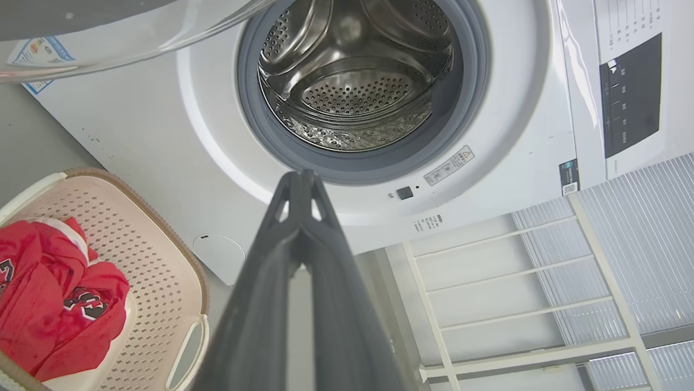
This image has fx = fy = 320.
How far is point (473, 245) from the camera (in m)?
1.82
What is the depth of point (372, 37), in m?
0.78
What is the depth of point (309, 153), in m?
0.55
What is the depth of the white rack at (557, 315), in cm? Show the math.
Physical span ≈ 100.2 cm
Edges: (439, 350), (624, 296)
Span in pixels = √((624 - 439)² + (350 - 296)²) = 193 px
Depth = focal length · physical span / span in pixels = 320 · 100.2 / 193 = 166.1 cm
